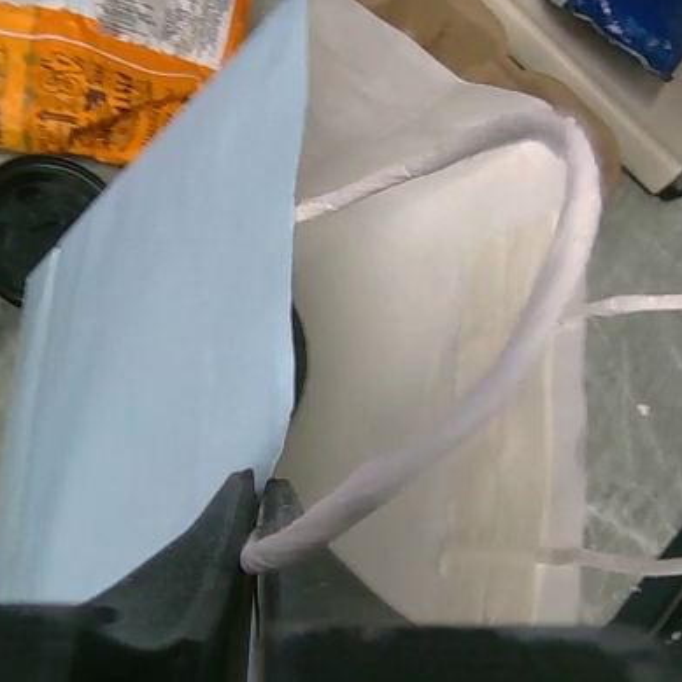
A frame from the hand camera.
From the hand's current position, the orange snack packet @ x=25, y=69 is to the left.
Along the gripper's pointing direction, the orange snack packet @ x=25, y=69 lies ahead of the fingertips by 13.4 inches.
